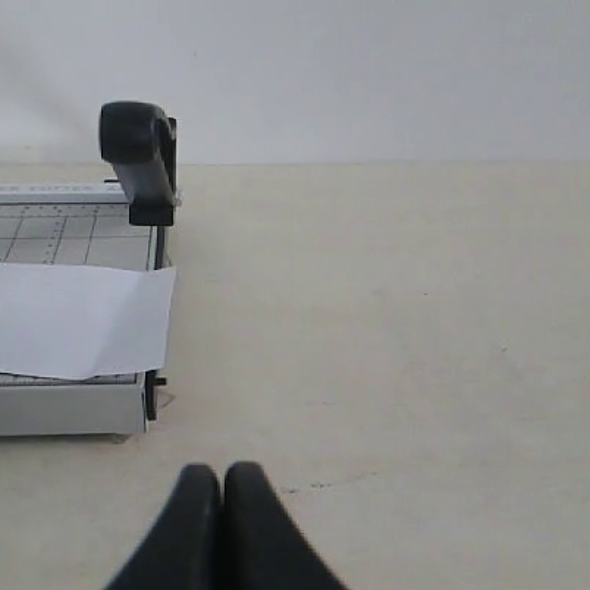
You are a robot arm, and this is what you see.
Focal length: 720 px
Prompt: Is the paper seen at <55, 322> on the gripper's right or left side?
Response: left

Prompt: how far ahead of the gripper tips is the paper seen at <55, 322> along its axis
Response: 0.28 meters

